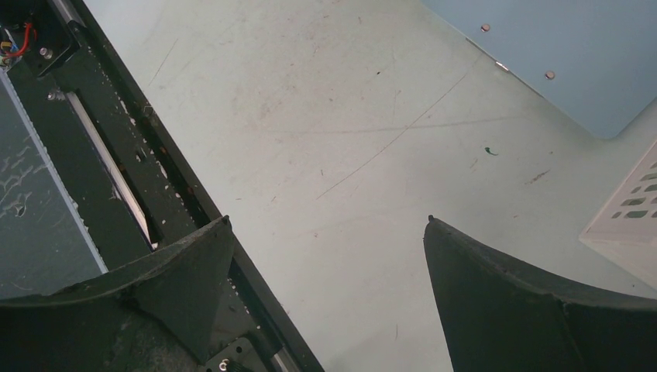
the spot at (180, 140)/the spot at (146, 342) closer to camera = the spot at (146, 342)
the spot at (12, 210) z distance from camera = 16.3 inches
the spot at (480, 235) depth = 11.9 inches
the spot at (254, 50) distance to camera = 14.6 inches
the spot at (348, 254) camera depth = 12.8 inches
